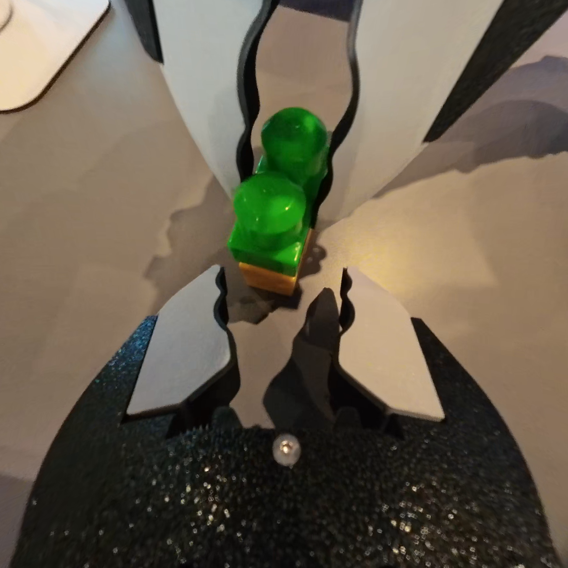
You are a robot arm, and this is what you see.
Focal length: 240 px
**Which is at a greater distance from the camera, pixel (x=472, y=212) or pixel (x=22, y=450)?**
pixel (x=472, y=212)

**Roughly how far is pixel (x=22, y=450) from pixel (x=224, y=256) in the actual scene? Measure in inches. Leave out the unit.**
6.3

**Is pixel (x=74, y=49) more than 20 in from where the picture was taken?**
no

**Compute the norm of the vector from pixel (x=363, y=297) to pixel (x=472, y=212). Measure in inches. Leave out the unit.**
5.7

